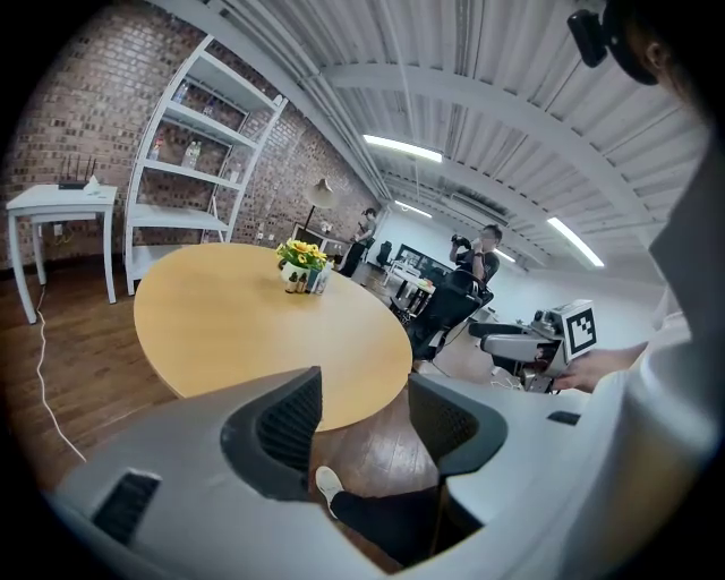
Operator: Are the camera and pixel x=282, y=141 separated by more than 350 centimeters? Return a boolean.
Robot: False
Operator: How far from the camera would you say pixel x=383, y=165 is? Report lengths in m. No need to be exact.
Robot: Its depth is about 4.07 meters.
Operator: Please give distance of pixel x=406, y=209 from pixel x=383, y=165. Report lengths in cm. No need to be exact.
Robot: They're about 153 centimeters apart.
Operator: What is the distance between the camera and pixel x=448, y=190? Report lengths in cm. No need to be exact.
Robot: Around 374 centimeters.
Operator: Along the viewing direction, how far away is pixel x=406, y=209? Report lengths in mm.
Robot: It's about 5088 millimeters away.
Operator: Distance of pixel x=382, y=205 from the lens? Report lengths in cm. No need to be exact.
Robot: That's 546 centimeters.
